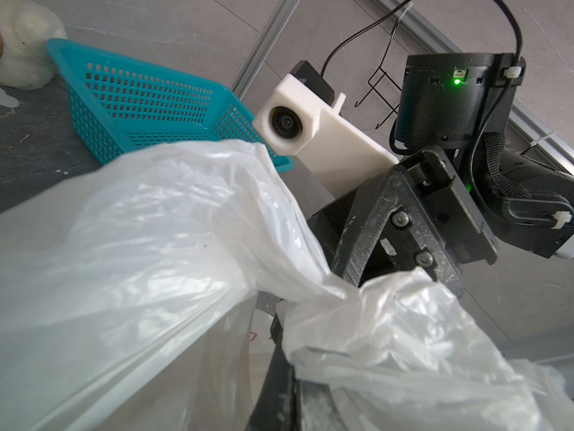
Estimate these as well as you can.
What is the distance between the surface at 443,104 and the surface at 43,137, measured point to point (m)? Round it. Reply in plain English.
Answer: Estimated: 0.47 meters.
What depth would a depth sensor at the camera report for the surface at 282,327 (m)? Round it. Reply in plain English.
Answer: The surface at 282,327 sits about 0.07 meters away.
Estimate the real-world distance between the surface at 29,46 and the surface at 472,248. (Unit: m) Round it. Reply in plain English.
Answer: ~0.52 meters
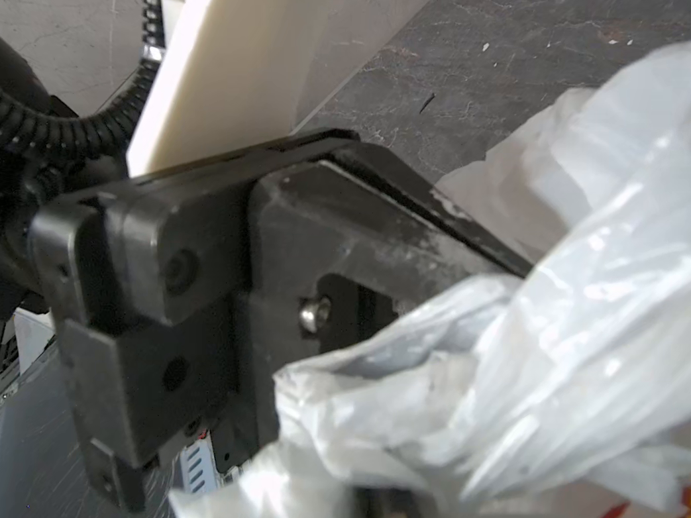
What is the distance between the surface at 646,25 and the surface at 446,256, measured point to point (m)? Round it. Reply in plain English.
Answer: Estimated: 0.43 meters.
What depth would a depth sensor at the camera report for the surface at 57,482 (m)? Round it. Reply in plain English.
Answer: The surface at 57,482 sits about 0.54 meters away.
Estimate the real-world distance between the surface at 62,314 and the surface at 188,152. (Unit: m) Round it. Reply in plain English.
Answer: ~0.04 meters
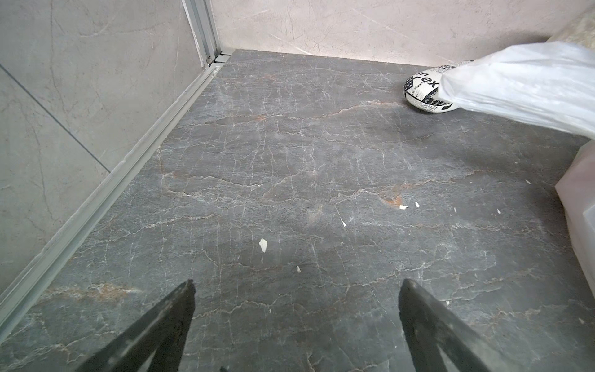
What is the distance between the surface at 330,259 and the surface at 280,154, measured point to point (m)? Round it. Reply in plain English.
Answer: Estimated: 0.11 meters.
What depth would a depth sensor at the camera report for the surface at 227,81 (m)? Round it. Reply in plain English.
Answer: The surface at 227,81 sits about 0.32 meters away.
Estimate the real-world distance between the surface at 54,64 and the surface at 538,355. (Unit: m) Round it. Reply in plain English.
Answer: ~0.44 meters
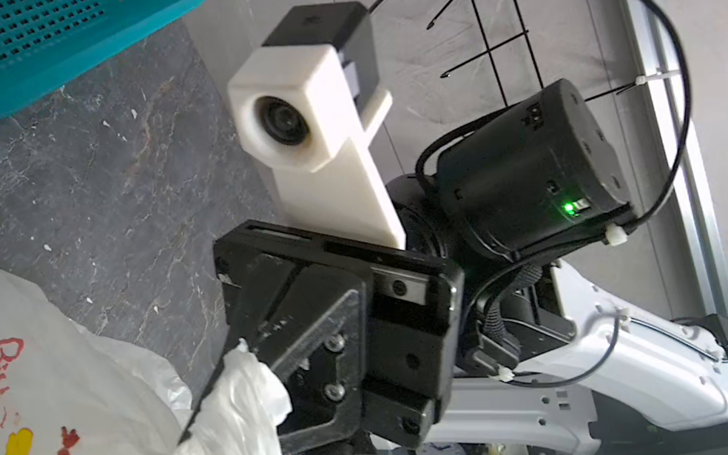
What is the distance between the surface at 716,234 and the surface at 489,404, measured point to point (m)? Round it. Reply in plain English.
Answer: Estimated: 0.42 meters.
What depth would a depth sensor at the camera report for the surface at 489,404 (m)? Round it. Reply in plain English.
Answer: The surface at 489,404 sits about 0.48 meters away.
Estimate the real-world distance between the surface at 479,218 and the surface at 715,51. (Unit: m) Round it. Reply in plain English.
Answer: ~0.55 meters
